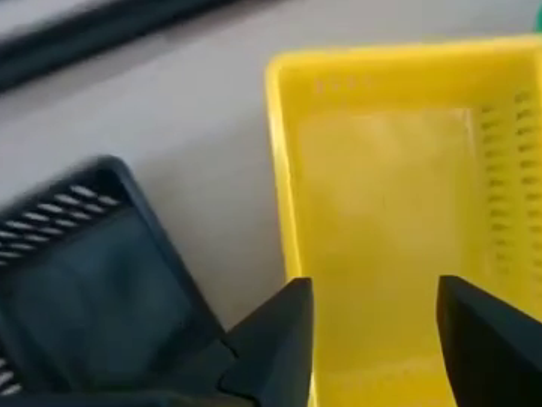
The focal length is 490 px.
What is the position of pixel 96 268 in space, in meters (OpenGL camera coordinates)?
(-0.081, -0.030, -0.238)

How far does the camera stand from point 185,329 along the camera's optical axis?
0.783 ft

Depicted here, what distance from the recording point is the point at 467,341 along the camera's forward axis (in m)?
0.08

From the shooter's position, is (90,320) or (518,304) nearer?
(518,304)

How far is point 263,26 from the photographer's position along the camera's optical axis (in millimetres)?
258

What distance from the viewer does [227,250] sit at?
254mm

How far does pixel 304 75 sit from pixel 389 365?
14.7cm

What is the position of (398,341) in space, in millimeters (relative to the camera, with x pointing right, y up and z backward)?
(64, -69, -236)

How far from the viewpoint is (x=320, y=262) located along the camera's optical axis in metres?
0.23

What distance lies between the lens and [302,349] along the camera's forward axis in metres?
0.09

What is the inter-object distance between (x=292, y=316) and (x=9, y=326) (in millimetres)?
201

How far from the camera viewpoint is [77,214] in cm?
21.7

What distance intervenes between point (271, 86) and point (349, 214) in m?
0.09

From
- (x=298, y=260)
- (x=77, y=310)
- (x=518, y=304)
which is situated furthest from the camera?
(x=77, y=310)

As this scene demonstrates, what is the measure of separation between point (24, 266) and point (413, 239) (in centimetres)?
18.2

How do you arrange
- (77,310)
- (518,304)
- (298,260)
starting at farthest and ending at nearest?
(77,310) > (518,304) > (298,260)

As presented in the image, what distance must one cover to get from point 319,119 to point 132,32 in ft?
0.36

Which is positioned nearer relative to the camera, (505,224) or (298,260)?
(298,260)

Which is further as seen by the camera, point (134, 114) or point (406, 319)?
point (134, 114)

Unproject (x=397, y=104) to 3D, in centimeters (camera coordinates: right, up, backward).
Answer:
(6.0, 4.7, -22.5)

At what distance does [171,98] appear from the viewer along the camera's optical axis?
0.26 metres

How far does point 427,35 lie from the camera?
0.831 ft

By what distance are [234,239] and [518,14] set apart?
0.20 metres
